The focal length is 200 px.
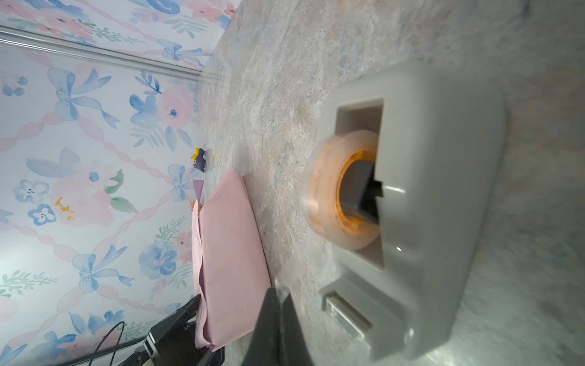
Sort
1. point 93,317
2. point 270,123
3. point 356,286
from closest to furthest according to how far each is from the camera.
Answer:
point 356,286 → point 270,123 → point 93,317

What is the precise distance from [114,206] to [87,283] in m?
0.27

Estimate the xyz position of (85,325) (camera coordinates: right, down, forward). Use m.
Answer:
(-0.699, 0.480, 0.739)

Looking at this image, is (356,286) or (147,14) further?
(147,14)

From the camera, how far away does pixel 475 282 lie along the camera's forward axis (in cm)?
9.0

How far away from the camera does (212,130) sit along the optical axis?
1.809ft

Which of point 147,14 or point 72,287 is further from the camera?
point 72,287

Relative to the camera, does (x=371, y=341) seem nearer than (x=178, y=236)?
Yes

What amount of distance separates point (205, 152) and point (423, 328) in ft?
2.14

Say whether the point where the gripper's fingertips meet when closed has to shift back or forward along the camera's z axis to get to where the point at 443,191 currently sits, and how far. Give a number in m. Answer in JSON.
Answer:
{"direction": "back", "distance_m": 0.023}

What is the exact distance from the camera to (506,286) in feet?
0.27

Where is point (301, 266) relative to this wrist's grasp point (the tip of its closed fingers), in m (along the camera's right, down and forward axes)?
(0.021, 0.027, 0.109)

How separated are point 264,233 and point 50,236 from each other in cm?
80.5

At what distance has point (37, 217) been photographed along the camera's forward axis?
63.1 centimetres

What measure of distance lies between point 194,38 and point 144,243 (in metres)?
0.69

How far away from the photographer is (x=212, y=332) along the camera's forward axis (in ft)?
0.69

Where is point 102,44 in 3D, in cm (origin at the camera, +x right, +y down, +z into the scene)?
(-53.0, -38.7, 61.2)

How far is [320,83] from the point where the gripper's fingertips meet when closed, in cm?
16.2

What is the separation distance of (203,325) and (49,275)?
817 mm

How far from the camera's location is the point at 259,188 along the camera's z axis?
293 mm

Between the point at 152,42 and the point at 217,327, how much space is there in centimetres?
70.3

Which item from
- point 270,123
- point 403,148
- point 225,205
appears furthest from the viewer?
point 225,205

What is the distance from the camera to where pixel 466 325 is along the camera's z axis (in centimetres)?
9.3

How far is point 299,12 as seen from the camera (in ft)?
0.67

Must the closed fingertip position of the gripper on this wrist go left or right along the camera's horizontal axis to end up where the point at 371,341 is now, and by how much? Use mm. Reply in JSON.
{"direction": "right", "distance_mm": 38}

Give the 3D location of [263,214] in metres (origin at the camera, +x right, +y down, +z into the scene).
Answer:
(-0.022, 0.040, 0.282)

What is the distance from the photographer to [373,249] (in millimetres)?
97
